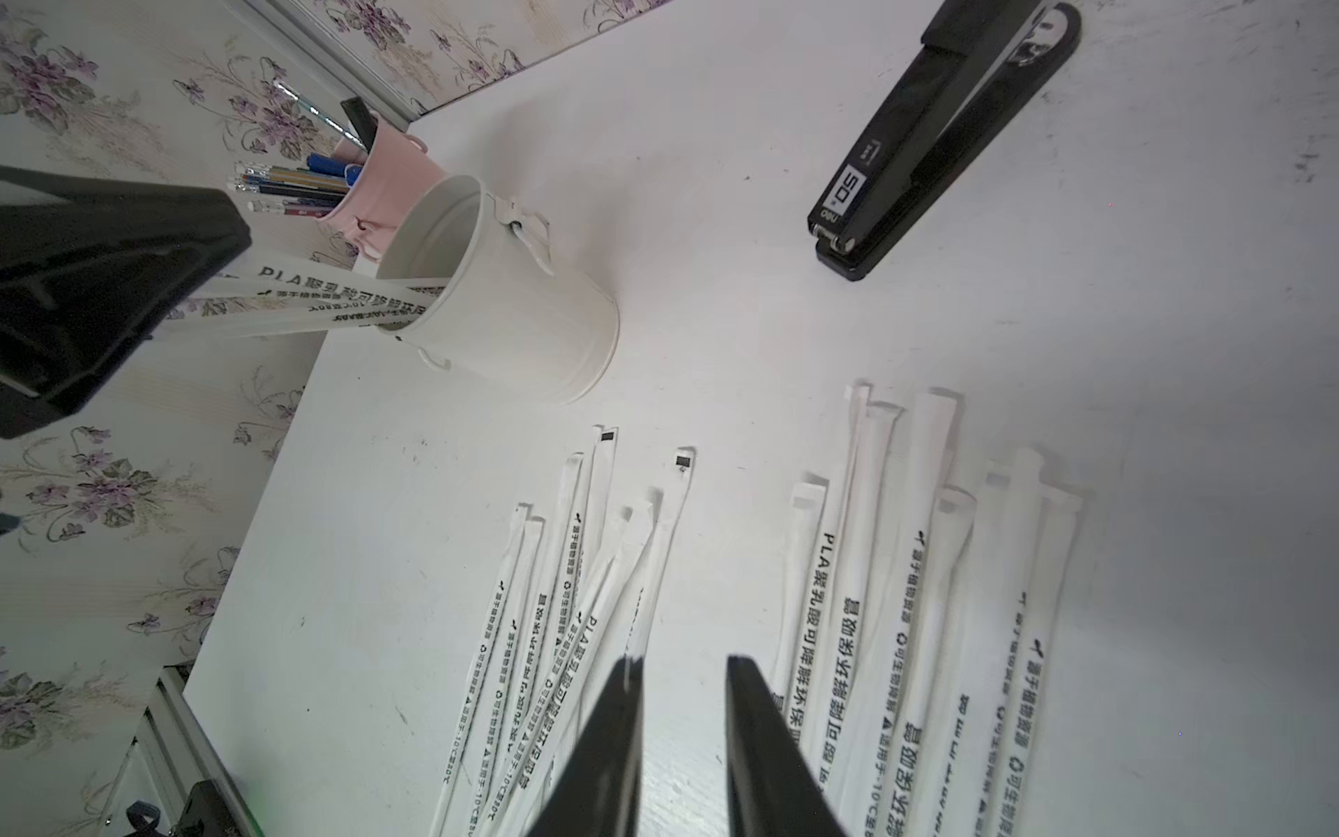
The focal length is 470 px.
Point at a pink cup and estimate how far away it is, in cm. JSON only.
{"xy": [397, 178], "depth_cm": 36.7}
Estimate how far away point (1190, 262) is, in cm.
17.9
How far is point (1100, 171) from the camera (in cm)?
20.3
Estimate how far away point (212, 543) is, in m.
0.582
